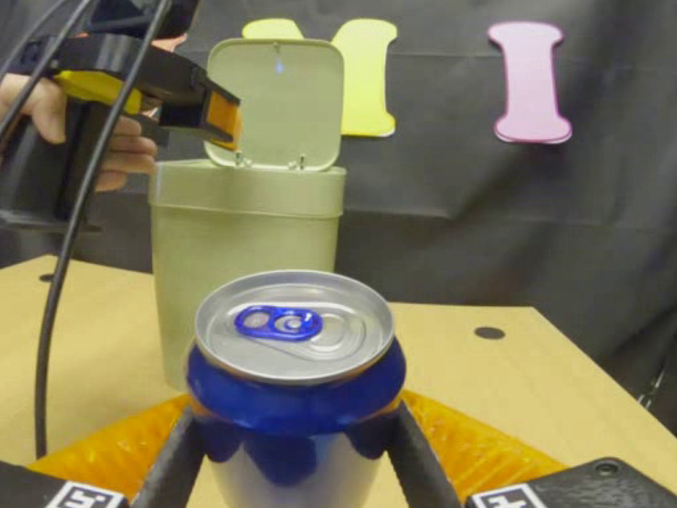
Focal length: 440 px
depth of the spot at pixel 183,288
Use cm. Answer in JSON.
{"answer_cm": 42.0}

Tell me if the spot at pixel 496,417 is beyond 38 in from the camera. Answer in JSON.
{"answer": false}

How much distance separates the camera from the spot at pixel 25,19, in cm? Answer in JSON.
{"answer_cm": 75.5}

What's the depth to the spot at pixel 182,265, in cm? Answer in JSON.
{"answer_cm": 41.2}

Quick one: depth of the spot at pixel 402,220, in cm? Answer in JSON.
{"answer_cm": 86.3}

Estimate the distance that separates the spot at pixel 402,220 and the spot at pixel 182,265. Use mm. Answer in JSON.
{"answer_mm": 544}

